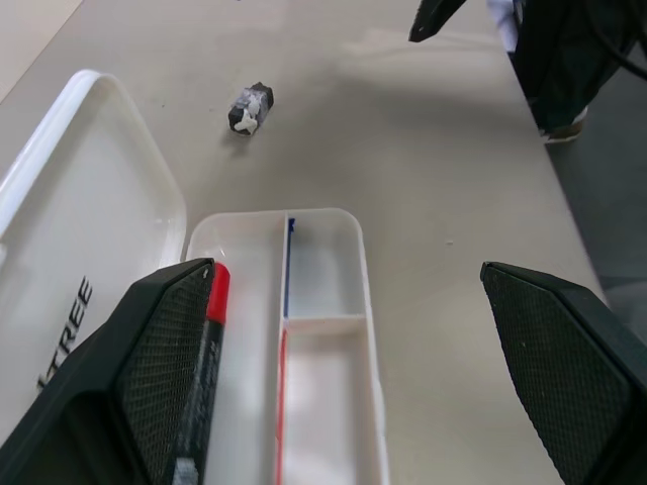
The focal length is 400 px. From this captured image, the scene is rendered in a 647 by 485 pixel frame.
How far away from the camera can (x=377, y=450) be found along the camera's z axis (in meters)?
0.164

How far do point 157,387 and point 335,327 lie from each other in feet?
0.432

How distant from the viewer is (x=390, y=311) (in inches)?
8.07

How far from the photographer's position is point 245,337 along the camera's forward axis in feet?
0.642

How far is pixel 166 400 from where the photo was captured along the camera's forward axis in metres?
0.071

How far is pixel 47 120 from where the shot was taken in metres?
0.119

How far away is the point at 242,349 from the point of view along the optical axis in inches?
7.58

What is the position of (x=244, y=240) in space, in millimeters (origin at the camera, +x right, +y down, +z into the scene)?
(-45, -2, 229)

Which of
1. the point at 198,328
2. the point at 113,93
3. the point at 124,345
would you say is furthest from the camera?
the point at 113,93

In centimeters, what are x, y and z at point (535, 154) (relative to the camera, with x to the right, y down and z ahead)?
(14.5, -6.2, 27.1)

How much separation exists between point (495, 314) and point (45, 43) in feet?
1.710

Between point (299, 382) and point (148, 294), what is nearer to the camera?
point (148, 294)

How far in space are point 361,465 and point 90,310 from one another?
0.121 metres

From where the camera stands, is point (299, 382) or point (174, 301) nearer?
point (174, 301)

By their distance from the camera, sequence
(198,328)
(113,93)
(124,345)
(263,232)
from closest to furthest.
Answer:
(124,345) < (198,328) < (113,93) < (263,232)

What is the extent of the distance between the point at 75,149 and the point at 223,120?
196 millimetres

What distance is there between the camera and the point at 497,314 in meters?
0.098

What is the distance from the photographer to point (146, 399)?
0.211ft

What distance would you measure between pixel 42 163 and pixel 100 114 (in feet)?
0.142

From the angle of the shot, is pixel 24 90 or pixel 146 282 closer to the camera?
pixel 146 282

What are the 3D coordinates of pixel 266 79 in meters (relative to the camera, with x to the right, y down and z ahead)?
(-0.049, -0.144, 0.347)

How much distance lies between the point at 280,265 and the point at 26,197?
128 mm

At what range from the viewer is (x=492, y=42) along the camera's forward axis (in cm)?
35.3
